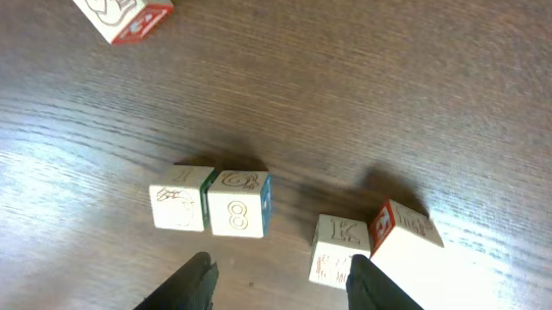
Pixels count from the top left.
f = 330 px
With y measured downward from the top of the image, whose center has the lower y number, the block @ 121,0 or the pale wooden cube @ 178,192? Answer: The block.
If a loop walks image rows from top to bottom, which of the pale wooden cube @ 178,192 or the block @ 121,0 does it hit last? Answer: The pale wooden cube.
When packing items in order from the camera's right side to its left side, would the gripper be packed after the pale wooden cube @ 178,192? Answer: No.
